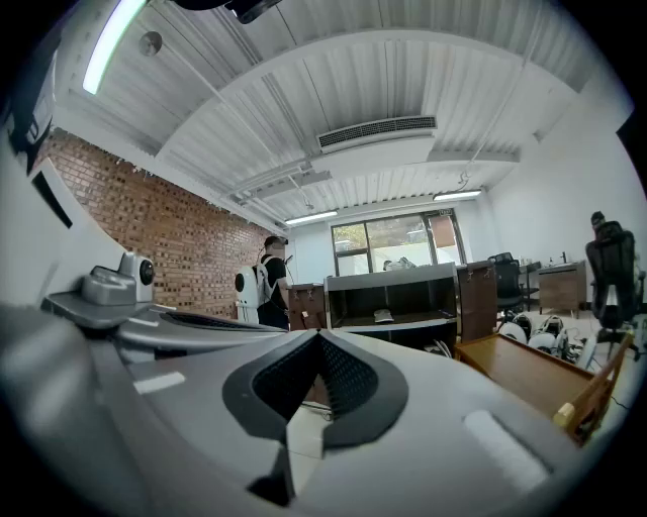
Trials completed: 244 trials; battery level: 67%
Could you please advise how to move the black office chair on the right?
Hold it firmly by the backrest and move it slowly, keeping it clear of the items on the floor nearby.
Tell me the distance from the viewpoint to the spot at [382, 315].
about 90 centimeters
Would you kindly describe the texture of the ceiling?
The ceiling is pale and corrugated, with long parallel ridges running across it.
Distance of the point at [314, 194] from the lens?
about 308 centimeters
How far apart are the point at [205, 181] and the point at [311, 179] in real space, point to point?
about 176 centimeters
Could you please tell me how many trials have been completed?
So far, 244 trials have been completed.
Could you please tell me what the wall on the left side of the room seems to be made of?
Reddish-brown brick
